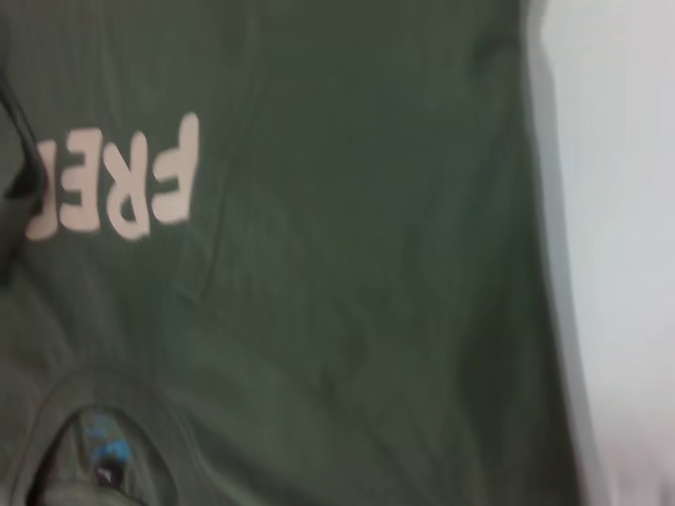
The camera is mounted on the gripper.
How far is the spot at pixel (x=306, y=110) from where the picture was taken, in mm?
257

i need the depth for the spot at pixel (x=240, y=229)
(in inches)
11.1

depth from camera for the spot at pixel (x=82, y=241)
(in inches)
13.8

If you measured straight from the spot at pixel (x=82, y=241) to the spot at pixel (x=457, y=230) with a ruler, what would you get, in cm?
22.4

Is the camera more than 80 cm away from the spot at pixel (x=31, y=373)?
no

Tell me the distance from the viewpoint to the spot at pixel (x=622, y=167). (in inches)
7.5

